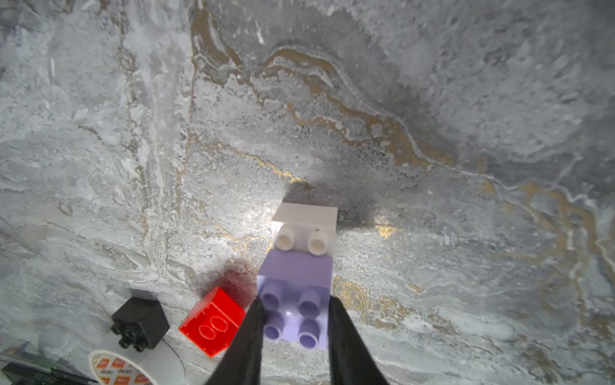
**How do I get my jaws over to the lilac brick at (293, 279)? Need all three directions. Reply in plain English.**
Go 0.1 inches left, 0.7 inches up and 0.0 inches back.

